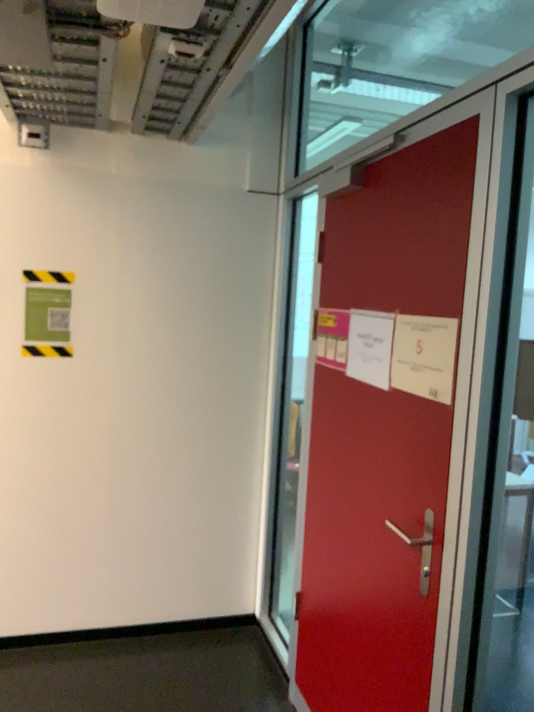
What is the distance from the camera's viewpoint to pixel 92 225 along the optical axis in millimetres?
2627

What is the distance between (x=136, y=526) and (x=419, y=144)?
2.09 meters

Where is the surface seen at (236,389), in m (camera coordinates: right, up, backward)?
(-0.14, -0.20, -2.89)

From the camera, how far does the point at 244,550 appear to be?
9.77 ft

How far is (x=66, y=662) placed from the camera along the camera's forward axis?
2.63 m

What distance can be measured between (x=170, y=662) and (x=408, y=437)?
1.76 meters

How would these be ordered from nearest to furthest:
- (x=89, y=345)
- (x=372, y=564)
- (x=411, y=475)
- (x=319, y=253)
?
(x=411, y=475)
(x=372, y=564)
(x=319, y=253)
(x=89, y=345)

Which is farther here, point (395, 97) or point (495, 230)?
point (395, 97)

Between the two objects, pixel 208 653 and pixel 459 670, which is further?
pixel 208 653

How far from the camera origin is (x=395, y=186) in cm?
176

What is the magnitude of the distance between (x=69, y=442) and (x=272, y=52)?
77.7 inches

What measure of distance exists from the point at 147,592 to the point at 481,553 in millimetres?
1924

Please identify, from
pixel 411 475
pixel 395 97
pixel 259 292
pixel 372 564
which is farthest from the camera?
pixel 395 97

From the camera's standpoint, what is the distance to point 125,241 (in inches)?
105

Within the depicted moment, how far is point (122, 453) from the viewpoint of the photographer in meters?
2.76

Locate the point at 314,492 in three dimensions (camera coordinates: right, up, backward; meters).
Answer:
(0.19, -0.55, -2.30)

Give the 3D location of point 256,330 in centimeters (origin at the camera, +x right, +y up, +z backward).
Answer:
(-5, 8, -289)

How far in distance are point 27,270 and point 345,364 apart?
1.44 m

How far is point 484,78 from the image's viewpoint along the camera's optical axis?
135 cm

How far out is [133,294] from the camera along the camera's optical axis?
8.89 ft

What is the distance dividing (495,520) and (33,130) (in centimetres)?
228

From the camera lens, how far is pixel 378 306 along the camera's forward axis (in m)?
1.83

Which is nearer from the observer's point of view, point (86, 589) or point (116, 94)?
point (116, 94)
